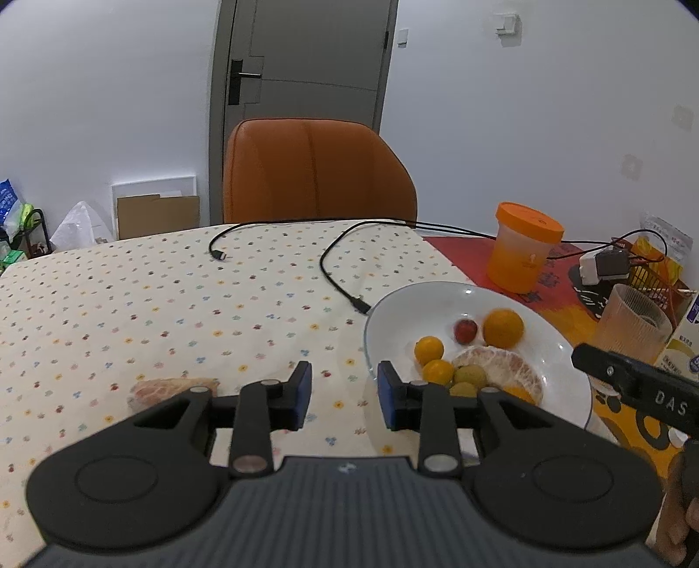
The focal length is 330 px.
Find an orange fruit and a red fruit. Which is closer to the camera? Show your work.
Orange fruit: at (428, 350), depth ≈ 25.9 cm
Red fruit: at (467, 328), depth ≈ 29.6 cm
Comparison: 25.9 < 29.6
Closer: orange fruit
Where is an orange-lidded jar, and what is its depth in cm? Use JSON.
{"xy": [527, 233], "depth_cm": 36.9}
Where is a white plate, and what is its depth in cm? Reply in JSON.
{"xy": [413, 312], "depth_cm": 30.4}
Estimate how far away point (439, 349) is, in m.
0.262
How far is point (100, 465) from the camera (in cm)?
4.7
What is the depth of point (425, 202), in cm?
136.8
